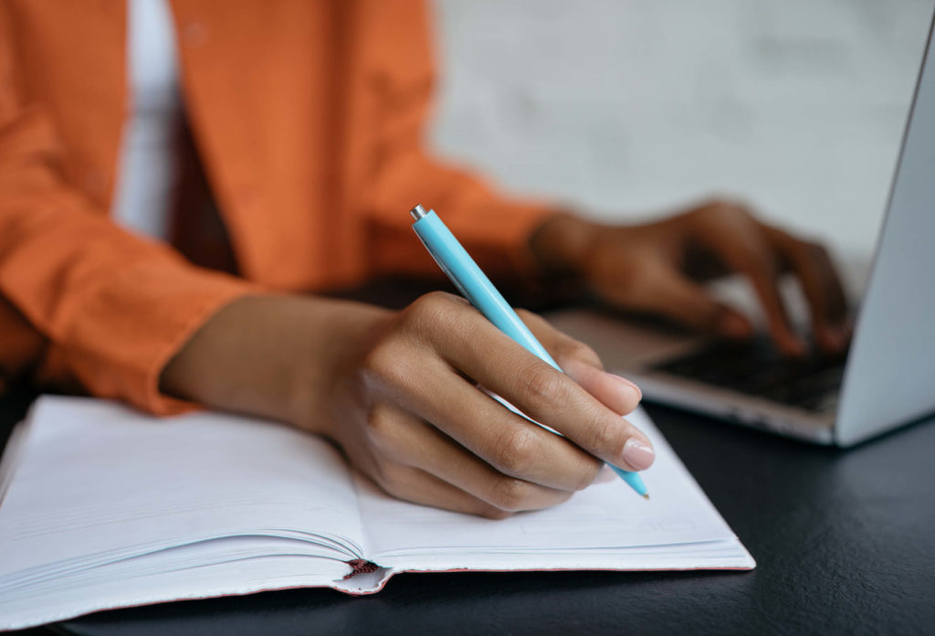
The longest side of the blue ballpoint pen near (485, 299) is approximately 13.3 centimetres.
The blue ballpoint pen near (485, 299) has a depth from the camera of 39.5 centimetres.
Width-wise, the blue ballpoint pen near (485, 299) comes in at 0.9 centimetres.
